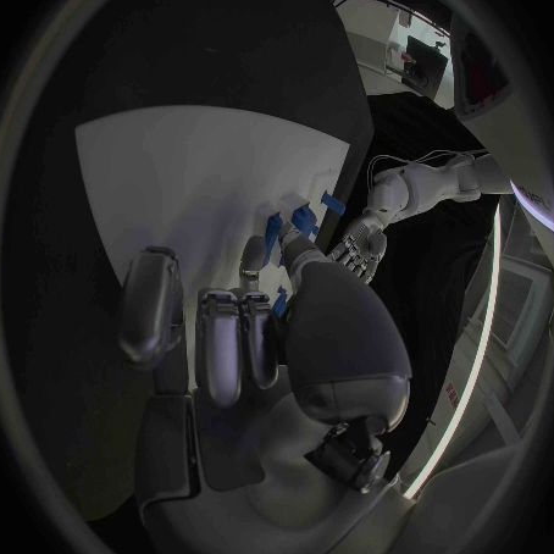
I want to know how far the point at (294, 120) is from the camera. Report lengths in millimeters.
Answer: 133 millimeters
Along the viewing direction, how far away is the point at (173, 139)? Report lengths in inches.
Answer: 2.5 inches
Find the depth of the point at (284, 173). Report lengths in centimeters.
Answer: 16.5 centimeters
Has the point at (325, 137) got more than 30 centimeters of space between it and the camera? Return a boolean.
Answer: False
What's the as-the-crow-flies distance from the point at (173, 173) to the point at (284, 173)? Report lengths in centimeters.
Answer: 12.1 centimeters
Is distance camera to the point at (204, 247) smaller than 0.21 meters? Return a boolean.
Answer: True
